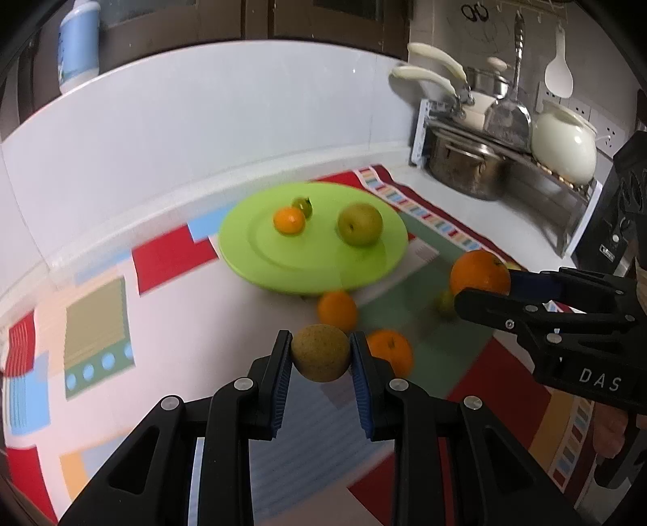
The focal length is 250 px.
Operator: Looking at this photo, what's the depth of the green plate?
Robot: Approximately 27.0 cm.
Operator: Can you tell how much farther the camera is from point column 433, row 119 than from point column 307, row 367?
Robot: Approximately 30.3 cm.
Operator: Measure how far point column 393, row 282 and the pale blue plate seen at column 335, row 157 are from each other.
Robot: I don't see a pale blue plate.
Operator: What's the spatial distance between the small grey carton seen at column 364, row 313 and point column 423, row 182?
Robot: I'd need a view that shows the small grey carton, and this one doesn't.
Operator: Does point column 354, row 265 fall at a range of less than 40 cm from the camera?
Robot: Yes.
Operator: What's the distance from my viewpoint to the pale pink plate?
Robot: The camera can't see the pale pink plate from here.
